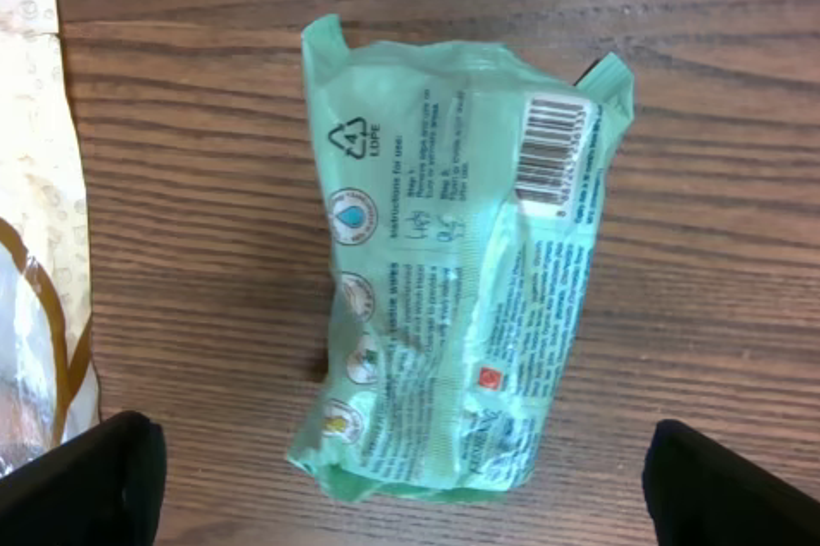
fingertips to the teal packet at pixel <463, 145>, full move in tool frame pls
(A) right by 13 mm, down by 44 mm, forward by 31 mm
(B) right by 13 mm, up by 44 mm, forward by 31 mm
B

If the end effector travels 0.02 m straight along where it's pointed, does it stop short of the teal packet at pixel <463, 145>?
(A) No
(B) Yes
B

